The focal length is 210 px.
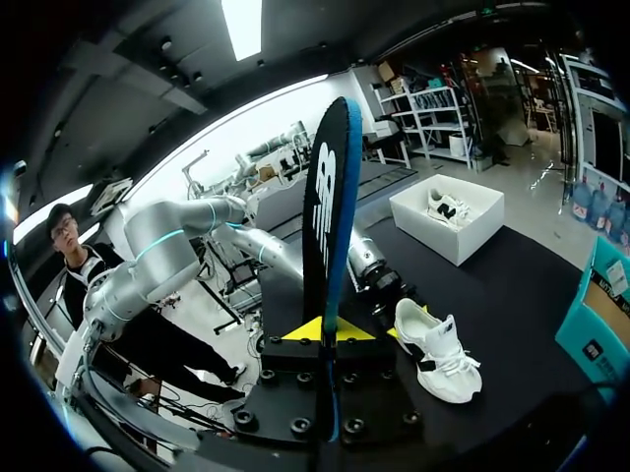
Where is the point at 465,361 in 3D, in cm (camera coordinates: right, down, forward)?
(26.3, 23.2, 28.8)

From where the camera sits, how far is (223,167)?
3.946m

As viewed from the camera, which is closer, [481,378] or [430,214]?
[481,378]

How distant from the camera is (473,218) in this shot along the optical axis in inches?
25.19

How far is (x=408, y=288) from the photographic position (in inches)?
19.51

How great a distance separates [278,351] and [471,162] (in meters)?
3.746

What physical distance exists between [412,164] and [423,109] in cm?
117.9

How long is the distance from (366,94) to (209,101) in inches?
143.07

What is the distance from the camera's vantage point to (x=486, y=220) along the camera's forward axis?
0.531m

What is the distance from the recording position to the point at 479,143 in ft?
7.752

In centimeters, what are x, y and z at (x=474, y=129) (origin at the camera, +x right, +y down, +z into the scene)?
(225.6, -175.5, 226.8)

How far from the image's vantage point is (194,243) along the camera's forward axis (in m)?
1.965

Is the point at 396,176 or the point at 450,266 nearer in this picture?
the point at 450,266

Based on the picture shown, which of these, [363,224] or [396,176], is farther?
[396,176]

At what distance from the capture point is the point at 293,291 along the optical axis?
2.665 ft

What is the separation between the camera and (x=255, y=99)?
347.3 cm

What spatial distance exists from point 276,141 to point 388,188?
0.910m
